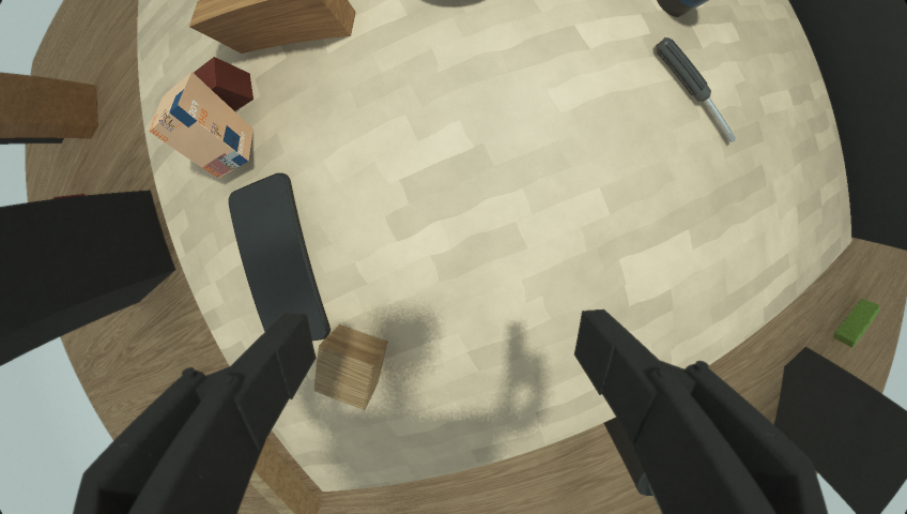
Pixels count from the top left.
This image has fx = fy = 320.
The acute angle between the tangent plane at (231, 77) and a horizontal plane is 90 deg.
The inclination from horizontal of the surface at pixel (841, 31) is 90 deg.
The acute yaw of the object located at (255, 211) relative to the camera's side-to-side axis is 77 deg.
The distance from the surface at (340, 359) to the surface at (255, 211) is 15cm.
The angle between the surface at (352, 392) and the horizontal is 0 deg.
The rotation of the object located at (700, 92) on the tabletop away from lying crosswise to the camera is 45 deg.
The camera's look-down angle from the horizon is 79 deg.
